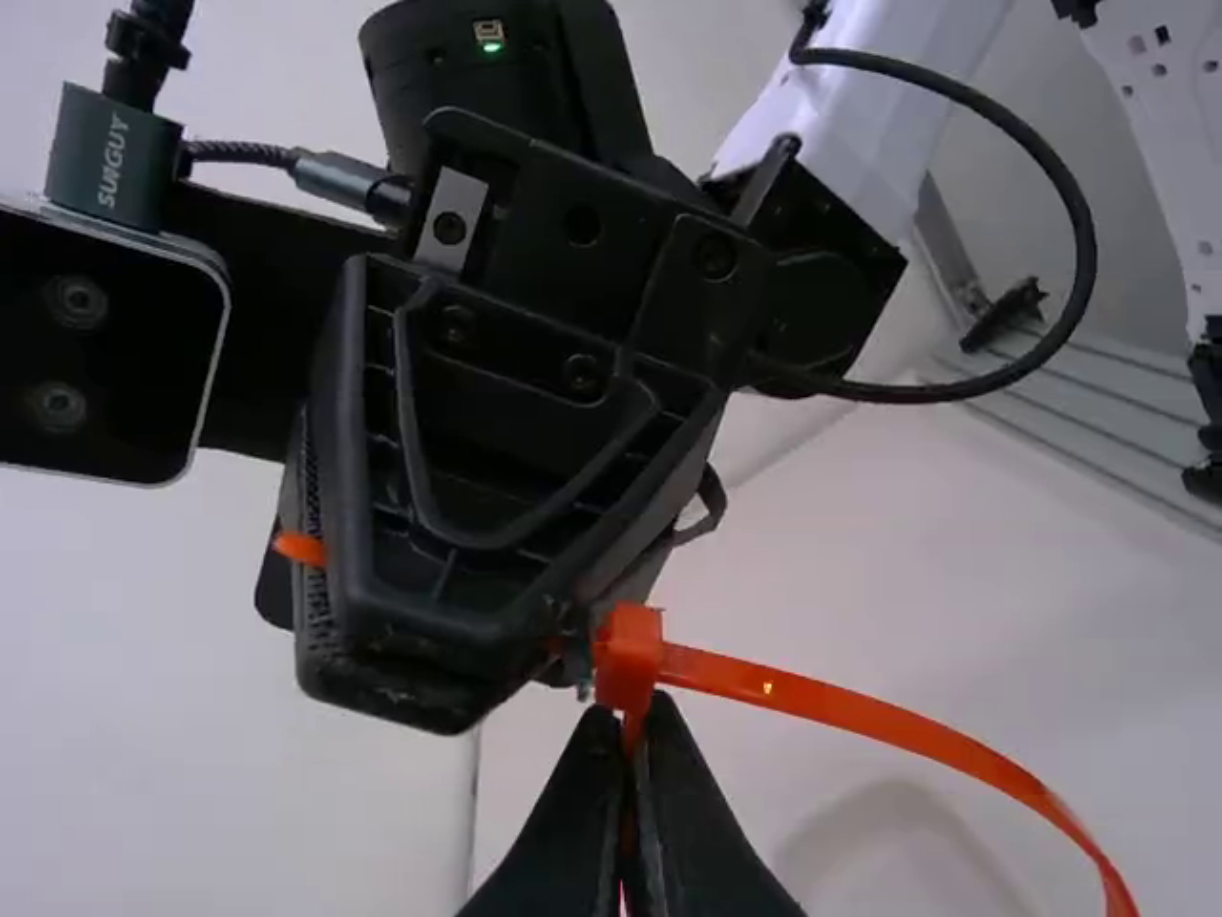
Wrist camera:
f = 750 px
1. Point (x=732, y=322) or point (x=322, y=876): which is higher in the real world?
Point (x=732, y=322).
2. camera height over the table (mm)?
459 millimeters.
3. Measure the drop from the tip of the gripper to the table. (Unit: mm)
399 millimeters.
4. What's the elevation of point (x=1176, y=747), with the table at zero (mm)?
0 millimeters.
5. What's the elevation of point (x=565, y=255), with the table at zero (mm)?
444 millimeters.
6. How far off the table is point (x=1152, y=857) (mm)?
0 millimeters.
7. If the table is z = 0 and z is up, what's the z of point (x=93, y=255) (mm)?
490 millimeters.
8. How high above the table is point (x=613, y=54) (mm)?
472 millimeters.
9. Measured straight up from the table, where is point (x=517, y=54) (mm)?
485 millimeters.
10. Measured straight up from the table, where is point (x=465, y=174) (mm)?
466 millimeters.
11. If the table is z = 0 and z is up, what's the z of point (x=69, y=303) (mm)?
487 millimeters.
